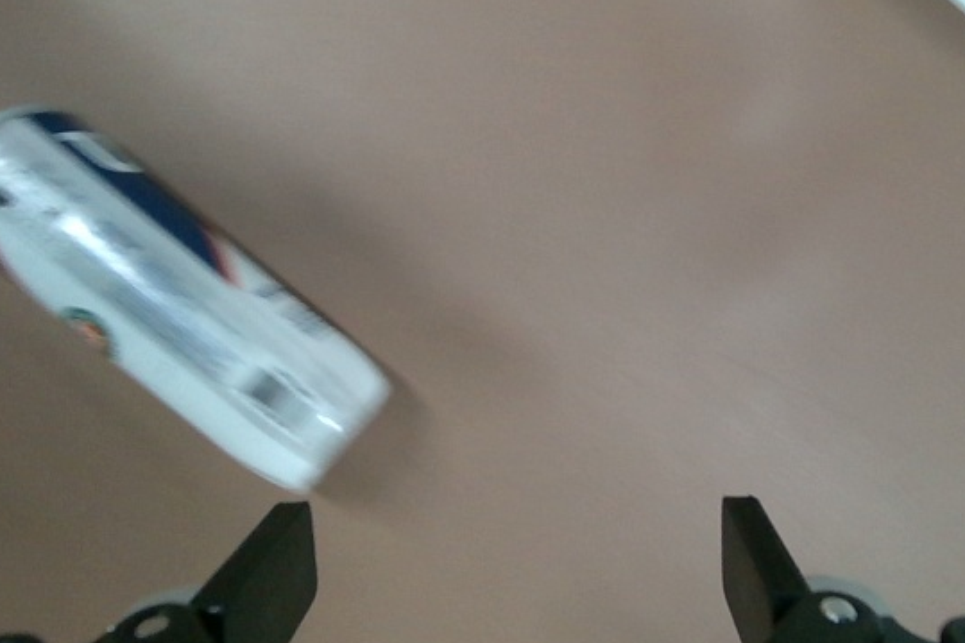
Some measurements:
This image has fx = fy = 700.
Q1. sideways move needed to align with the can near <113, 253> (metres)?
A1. About 0.19 m left.

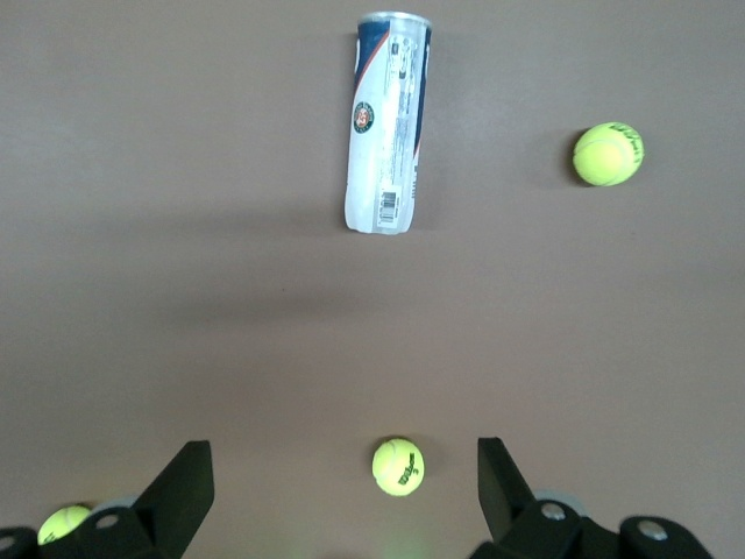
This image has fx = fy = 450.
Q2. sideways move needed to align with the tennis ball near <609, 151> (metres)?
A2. About 0.26 m right.

